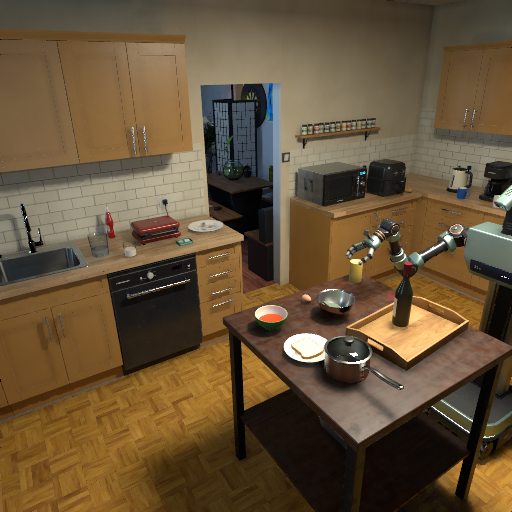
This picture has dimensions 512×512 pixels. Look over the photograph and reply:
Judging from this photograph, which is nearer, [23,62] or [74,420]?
[23,62]

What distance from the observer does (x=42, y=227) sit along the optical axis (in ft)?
9.363

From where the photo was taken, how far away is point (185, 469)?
2262mm

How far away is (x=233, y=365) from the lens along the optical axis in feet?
6.739

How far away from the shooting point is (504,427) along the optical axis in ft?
7.380

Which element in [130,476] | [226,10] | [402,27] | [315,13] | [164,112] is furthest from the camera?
[402,27]

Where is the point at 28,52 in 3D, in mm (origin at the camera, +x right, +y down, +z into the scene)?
(-1227, -1098, 2228)

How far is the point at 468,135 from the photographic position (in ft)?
13.569

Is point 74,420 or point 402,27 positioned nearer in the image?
point 74,420

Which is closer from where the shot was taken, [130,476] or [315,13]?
[130,476]

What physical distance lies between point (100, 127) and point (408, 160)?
11.291ft

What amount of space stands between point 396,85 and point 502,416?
128.64 inches

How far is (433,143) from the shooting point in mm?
4482

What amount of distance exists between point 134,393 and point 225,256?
113.5 cm

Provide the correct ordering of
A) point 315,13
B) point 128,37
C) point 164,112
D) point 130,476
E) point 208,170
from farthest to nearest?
point 208,170 > point 315,13 > point 164,112 > point 128,37 > point 130,476

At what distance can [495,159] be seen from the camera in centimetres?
396.7

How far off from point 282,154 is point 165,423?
7.895 ft

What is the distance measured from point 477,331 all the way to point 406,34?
339.2 centimetres

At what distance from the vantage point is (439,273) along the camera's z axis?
13.698 feet

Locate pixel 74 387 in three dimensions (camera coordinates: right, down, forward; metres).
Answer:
(-1.230, 0.891, 2.799)

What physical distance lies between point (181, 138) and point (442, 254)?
107.63 inches

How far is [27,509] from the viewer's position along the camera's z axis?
2069 millimetres

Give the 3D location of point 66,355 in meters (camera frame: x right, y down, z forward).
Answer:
(-1.205, 0.632, 2.625)
